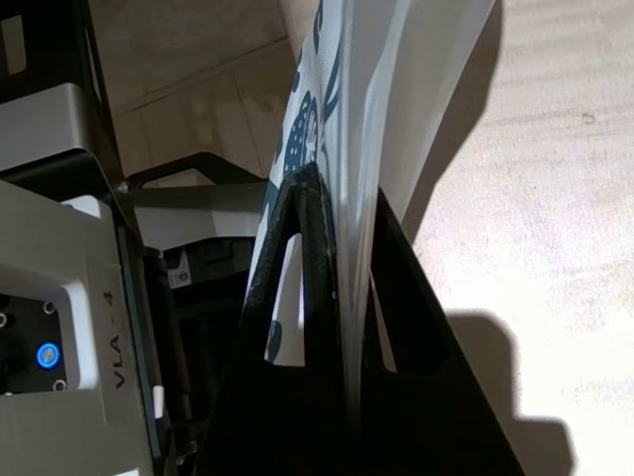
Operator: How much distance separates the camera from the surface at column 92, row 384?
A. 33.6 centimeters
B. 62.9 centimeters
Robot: A.
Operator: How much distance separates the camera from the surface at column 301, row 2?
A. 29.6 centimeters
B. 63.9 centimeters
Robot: A.
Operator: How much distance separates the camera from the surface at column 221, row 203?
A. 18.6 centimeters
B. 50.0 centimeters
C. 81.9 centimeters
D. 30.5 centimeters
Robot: C.
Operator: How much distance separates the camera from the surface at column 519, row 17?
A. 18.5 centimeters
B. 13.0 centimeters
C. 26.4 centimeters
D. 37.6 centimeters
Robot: C.
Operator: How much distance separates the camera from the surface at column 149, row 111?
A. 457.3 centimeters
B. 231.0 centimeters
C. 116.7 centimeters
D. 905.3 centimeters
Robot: C.
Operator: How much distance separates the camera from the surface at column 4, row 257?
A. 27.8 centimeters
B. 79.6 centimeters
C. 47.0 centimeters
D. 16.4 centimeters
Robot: A.
